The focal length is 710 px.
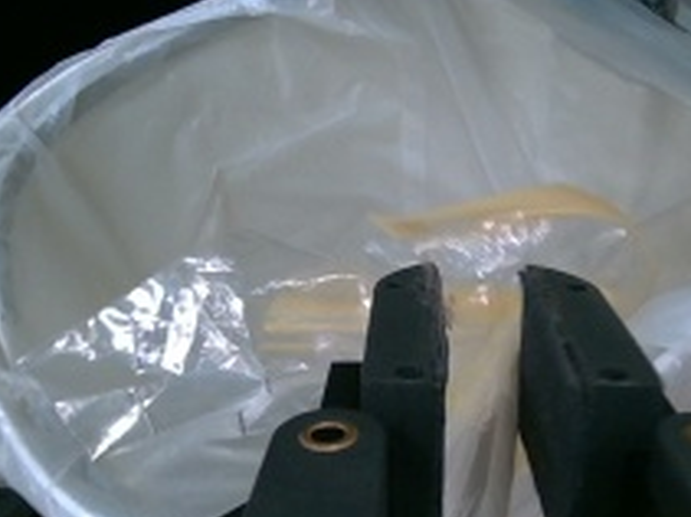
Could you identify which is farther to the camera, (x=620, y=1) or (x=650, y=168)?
(x=650, y=168)

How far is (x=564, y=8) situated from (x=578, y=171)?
0.06 meters

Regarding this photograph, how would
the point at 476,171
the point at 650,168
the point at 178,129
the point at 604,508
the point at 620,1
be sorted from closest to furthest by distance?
1. the point at 604,508
2. the point at 620,1
3. the point at 650,168
4. the point at 178,129
5. the point at 476,171

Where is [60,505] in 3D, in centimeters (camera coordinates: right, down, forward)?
(-4.9, 4.3, 12.5)

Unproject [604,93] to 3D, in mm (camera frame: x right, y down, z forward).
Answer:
(81, -52, 220)

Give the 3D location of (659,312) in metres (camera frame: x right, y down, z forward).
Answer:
(0.064, 0.011, 0.138)

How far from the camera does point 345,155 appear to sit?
301 mm

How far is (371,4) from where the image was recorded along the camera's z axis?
0.833ft

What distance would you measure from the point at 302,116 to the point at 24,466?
0.18 meters

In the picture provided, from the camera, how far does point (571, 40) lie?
218mm

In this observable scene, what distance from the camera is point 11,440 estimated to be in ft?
0.48

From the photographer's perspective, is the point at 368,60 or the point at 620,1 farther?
the point at 368,60

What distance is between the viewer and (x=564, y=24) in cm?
21.5

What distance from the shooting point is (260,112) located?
273 millimetres

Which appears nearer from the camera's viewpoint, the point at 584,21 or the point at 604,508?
the point at 604,508

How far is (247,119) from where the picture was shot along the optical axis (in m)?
0.27

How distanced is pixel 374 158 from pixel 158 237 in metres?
0.09

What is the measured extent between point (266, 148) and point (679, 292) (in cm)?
18.1

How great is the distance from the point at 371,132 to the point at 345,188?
2.6 centimetres

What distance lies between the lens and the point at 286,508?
62 millimetres

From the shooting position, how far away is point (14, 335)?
0.18 m

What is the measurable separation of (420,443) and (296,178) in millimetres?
226

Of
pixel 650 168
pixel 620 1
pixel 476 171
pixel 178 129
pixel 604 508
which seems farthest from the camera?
pixel 476 171
